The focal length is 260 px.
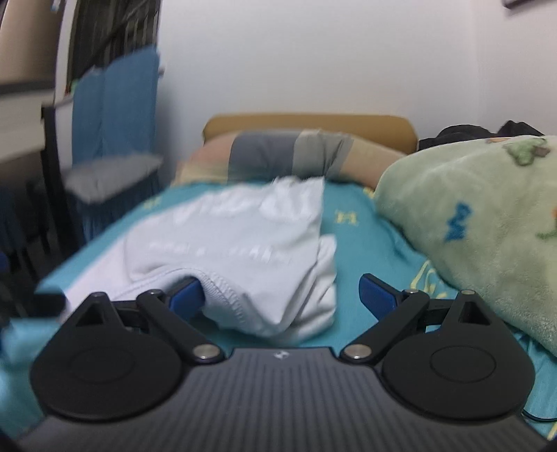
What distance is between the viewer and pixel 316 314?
179 mm

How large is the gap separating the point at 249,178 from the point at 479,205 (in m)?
0.521

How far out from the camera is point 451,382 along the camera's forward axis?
3.8cm

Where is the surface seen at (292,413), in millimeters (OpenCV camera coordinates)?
(2, 37, 38)

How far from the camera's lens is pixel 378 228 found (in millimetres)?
409

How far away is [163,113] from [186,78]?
20.7 centimetres

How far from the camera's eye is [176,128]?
43.89 inches

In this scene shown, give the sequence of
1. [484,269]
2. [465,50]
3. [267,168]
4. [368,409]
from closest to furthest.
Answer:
[368,409] < [484,269] < [267,168] < [465,50]

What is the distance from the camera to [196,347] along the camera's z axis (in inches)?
2.27

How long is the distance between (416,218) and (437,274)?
0.281 feet

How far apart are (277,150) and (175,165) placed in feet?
2.378

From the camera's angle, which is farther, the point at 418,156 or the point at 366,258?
the point at 418,156

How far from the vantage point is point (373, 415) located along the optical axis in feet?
0.116

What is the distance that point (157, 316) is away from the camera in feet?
0.228

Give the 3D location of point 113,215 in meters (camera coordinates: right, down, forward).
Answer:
(-0.584, -0.001, 0.756)

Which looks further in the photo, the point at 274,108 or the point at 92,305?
the point at 274,108

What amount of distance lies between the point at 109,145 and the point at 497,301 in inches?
53.77

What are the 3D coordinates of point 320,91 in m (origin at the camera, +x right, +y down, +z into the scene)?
(0.155, -0.518, 0.986)

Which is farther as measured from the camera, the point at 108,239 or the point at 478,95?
the point at 478,95

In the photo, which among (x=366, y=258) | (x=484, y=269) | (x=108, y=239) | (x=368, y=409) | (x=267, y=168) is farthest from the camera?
(x=267, y=168)

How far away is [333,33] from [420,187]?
92.0 centimetres

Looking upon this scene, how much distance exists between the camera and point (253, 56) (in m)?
0.963

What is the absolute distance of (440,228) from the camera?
0.295 m
